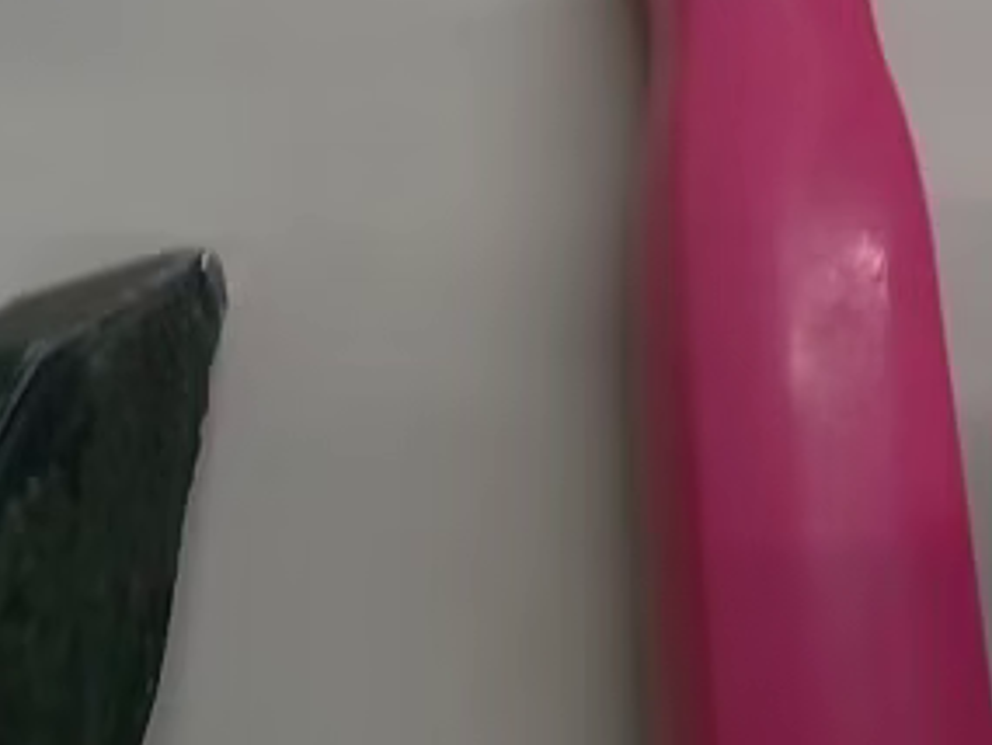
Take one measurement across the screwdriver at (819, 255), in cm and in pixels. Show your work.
Real size ≈ 2.0 cm
Edges: (641, 272), (929, 245)
Apparent size = √((929 − 641)² + (272 − 245)²) = 289 px
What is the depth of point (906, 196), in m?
0.093
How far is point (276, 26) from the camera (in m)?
0.110
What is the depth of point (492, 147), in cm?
10.7
